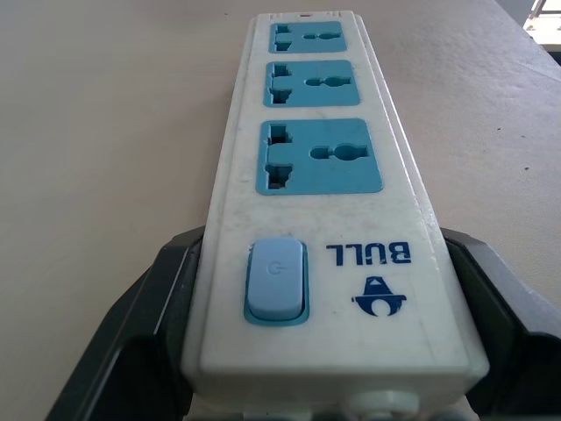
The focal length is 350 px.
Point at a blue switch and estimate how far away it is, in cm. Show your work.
Pixel: (276, 281)
Edges: (276, 237), (276, 324)
Span in pixels = 324 - 237 = 87 px
Real span ≈ 1.8 cm
Depth = focal length * real span / span in pixels = 350 * 1.8 / 87 = 7.2 cm
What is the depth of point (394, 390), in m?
0.065
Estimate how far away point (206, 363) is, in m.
0.061
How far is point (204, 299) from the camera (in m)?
0.070
